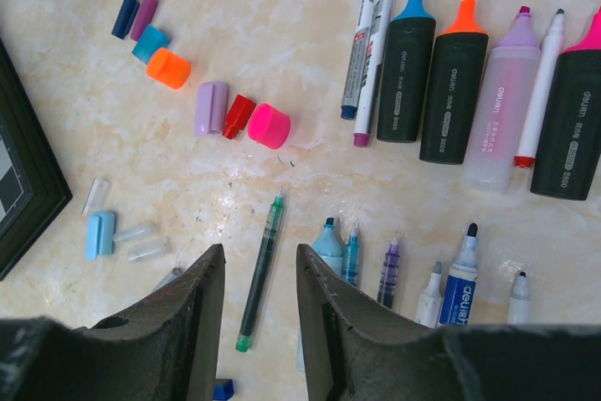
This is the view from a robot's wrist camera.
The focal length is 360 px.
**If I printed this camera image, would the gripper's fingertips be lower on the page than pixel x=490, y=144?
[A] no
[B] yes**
B

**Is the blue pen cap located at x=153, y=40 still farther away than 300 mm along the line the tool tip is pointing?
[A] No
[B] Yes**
A

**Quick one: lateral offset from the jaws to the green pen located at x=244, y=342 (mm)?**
left by 15 mm

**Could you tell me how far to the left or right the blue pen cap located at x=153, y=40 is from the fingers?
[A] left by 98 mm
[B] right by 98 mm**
A

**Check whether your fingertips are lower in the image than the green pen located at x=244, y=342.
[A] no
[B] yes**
A

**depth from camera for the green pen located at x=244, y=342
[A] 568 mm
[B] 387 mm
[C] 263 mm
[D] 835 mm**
C

